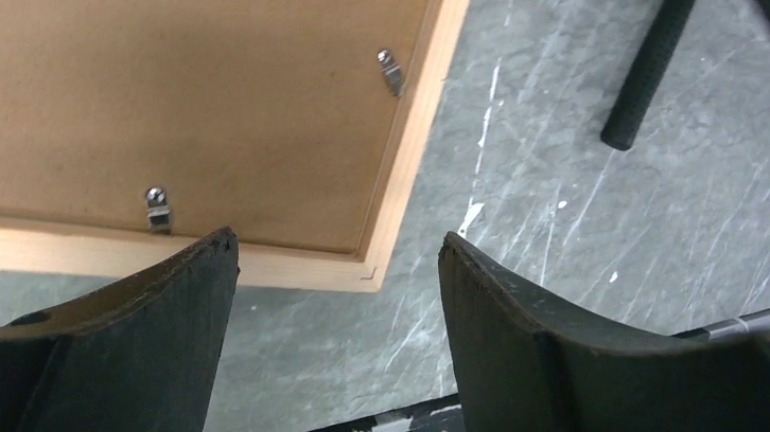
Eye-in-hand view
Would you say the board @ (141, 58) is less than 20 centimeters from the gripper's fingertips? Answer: Yep
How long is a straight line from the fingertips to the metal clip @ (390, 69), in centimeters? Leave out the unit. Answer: 9.5
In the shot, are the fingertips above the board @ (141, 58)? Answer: Nope
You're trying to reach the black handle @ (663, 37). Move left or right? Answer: right
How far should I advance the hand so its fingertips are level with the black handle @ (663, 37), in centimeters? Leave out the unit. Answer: 18.5
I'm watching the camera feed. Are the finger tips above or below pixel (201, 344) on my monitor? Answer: Above
